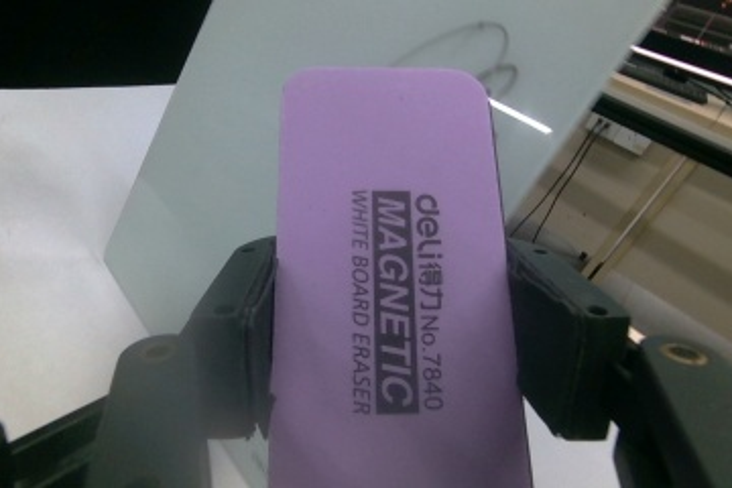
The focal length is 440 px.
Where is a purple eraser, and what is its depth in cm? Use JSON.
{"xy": [399, 411], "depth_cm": 8.4}
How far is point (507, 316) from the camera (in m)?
0.088
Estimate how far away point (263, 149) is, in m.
0.224
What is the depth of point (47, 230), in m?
0.318
